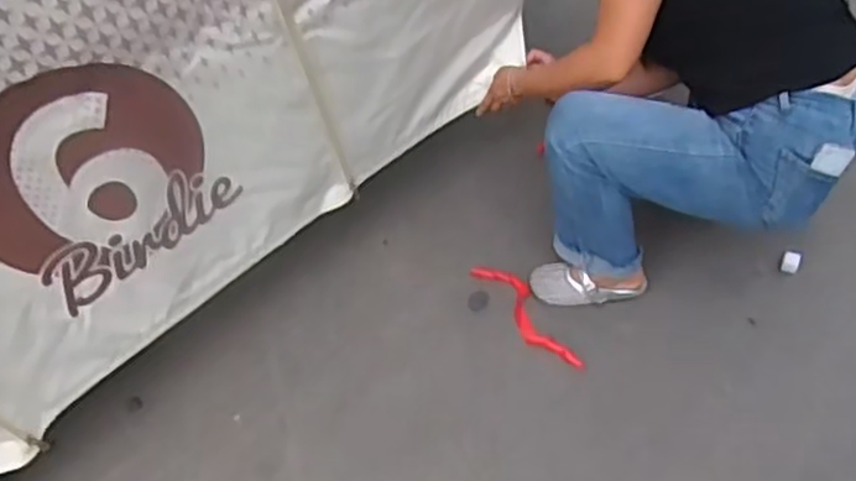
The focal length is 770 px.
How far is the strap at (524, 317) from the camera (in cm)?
159.2
